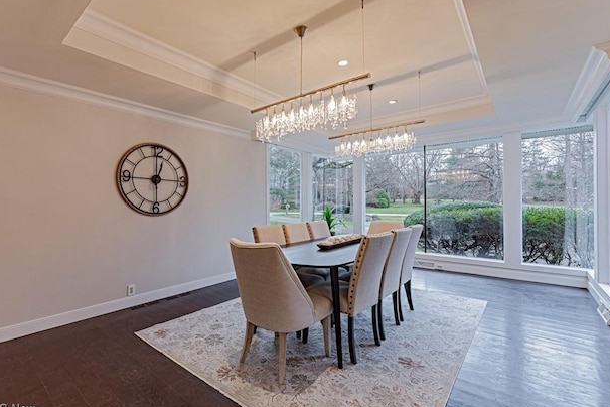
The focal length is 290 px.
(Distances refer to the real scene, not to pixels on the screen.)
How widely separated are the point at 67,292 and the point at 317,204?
15.5 ft

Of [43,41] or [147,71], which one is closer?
[43,41]

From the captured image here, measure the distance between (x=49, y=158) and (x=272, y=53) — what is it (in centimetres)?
247

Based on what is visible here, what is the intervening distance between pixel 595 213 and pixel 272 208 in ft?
15.5

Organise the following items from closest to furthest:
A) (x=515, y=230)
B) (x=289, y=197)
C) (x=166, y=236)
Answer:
1. (x=166, y=236)
2. (x=515, y=230)
3. (x=289, y=197)

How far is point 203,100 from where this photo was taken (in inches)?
131

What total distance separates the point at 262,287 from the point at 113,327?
2017 millimetres

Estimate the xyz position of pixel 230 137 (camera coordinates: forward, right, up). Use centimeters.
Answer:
(466, -122, 107)

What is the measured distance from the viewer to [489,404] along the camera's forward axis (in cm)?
183

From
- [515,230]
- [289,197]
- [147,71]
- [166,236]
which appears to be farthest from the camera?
[289,197]

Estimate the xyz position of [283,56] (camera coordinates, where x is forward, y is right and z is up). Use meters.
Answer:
(2.85, -0.22, 1.45)

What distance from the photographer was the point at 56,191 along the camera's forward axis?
9.61ft

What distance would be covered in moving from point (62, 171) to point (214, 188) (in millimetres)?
1865

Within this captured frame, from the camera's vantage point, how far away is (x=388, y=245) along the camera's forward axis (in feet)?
7.92

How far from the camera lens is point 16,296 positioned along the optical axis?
2696mm

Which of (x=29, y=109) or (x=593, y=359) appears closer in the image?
(x=593, y=359)

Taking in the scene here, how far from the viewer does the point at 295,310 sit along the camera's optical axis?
2.01 metres

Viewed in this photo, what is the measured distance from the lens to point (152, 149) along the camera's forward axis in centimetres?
368

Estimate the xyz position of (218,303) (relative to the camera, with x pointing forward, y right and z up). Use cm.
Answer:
(360, -109, -126)

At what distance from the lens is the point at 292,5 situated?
2126 millimetres

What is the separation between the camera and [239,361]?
90.7 inches

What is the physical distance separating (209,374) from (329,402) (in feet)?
3.01

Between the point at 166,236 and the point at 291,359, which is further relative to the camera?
the point at 166,236
